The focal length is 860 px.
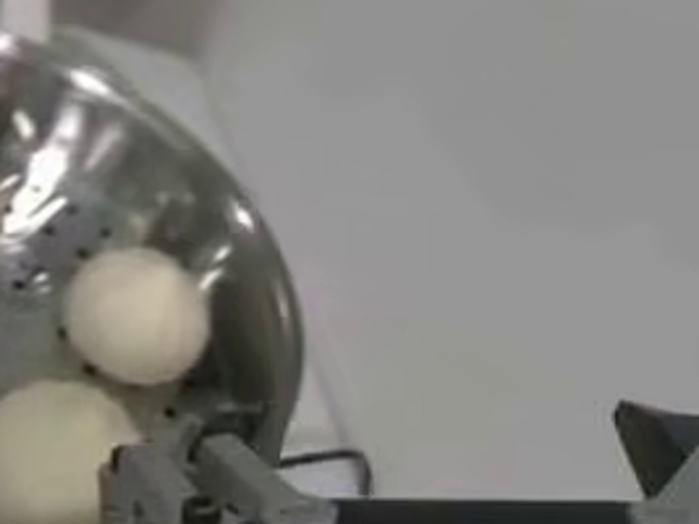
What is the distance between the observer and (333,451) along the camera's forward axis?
69.1cm

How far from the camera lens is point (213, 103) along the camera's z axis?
949mm

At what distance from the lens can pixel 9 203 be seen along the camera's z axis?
0.492m

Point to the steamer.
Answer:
[236, 268]

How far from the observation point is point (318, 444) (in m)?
0.697

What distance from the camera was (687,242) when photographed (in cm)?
48.3

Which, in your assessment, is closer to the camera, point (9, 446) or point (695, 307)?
point (9, 446)

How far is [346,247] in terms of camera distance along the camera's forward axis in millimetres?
743

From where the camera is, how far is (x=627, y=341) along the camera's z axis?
1.677ft

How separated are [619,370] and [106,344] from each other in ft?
0.970

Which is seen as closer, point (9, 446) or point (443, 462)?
point (9, 446)

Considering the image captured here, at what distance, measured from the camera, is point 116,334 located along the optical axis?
435mm

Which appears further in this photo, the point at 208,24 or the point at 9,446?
the point at 208,24

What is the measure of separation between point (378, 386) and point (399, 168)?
0.579ft

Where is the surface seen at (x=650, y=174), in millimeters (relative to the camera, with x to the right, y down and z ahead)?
(183, -53, 506)

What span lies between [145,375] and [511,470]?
0.859ft

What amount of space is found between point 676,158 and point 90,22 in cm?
99.4

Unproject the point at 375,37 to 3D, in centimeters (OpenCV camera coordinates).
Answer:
(2.4, -19.4, 73.5)
